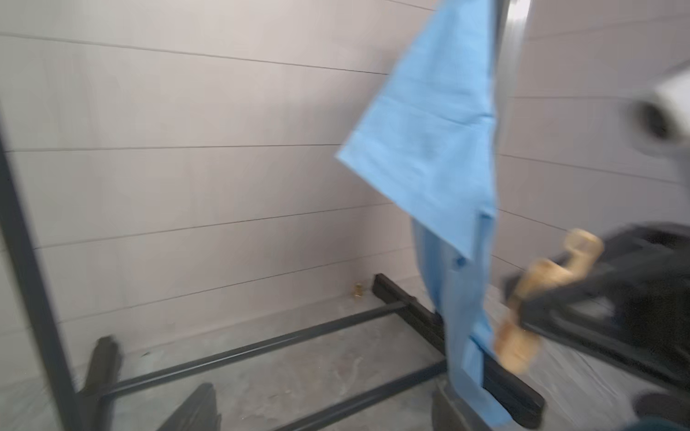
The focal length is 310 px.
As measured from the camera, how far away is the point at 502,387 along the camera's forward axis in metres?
0.462

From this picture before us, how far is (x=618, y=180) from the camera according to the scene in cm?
64.5

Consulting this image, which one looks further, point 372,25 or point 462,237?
point 372,25

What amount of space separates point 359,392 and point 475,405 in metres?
0.163

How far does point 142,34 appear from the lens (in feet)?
1.379

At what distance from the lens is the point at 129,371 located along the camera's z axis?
0.474 meters

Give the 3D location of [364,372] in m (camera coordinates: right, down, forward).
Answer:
(0.029, 0.238, 0.502)

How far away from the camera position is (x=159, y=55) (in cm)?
43.7

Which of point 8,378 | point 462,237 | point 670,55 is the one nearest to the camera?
point 462,237

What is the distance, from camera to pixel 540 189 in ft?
2.496

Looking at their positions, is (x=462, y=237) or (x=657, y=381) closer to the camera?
(x=657, y=381)

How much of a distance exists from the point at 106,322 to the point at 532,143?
948mm

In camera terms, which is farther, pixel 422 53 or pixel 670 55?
pixel 670 55

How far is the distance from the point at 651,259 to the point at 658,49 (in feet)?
2.145

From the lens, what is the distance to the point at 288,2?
50.6cm

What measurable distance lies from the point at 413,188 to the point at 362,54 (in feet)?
1.443

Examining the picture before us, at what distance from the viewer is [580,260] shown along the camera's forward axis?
0.172 meters

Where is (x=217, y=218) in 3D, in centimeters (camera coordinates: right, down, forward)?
(-23.3, 0.6, 54.5)

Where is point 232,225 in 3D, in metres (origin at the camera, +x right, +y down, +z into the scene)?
(-0.211, 0.019, 0.561)

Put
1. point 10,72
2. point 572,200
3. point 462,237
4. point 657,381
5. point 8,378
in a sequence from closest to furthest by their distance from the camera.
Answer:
point 657,381
point 462,237
point 10,72
point 8,378
point 572,200

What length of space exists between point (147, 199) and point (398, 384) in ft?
1.566

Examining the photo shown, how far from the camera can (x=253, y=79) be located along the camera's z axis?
0.510 metres

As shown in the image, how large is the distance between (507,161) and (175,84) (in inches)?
30.12
